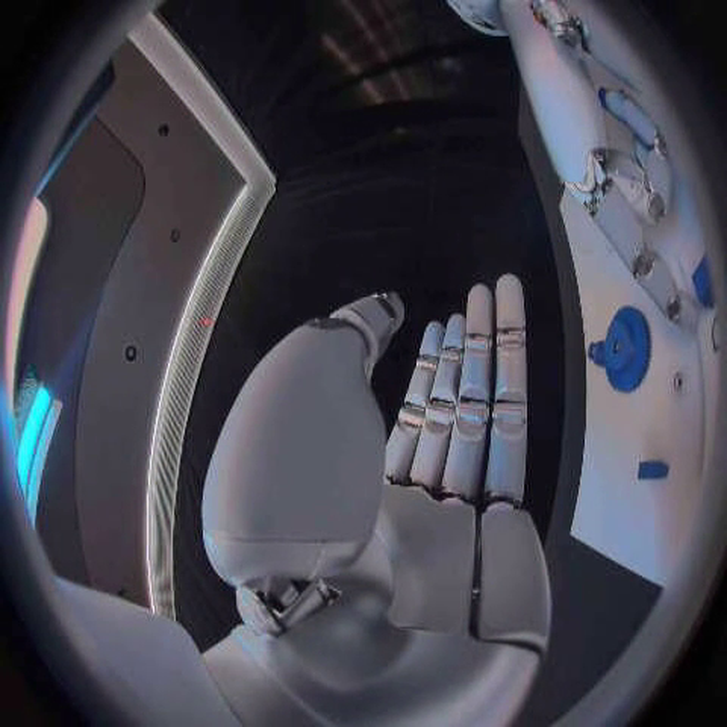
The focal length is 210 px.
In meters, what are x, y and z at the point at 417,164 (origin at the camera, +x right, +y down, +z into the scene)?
(0.250, -0.801, 0.825)

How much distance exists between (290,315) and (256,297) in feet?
1.03

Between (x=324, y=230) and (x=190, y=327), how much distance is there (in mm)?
935

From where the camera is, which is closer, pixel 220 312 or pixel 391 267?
pixel 391 267

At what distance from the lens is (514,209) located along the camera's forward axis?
0.58 m

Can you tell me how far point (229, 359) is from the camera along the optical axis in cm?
94.1

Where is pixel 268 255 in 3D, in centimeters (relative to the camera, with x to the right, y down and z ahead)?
(-57.3, -51.2, 105.9)

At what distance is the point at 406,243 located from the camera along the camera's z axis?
2.372 ft

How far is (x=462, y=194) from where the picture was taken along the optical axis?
68.8cm

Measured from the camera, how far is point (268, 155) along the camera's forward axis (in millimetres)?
1189

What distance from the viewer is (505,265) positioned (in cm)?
55.7

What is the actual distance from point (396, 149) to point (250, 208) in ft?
3.52

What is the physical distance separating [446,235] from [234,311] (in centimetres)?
113.9

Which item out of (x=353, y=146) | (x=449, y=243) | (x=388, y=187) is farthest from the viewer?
(x=353, y=146)

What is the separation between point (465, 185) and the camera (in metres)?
0.69

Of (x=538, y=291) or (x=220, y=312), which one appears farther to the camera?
(x=220, y=312)

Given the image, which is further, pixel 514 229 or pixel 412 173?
pixel 412 173

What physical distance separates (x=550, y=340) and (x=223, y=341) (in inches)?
57.17

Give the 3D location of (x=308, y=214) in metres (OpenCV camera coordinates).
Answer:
(-0.333, -0.682, 1.023)

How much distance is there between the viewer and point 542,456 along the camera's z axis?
383mm

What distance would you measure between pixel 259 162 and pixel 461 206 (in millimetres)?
1511

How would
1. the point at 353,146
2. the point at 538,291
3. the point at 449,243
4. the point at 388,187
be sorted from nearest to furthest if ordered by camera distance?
the point at 538,291
the point at 449,243
the point at 388,187
the point at 353,146

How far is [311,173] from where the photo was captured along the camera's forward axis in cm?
118.2
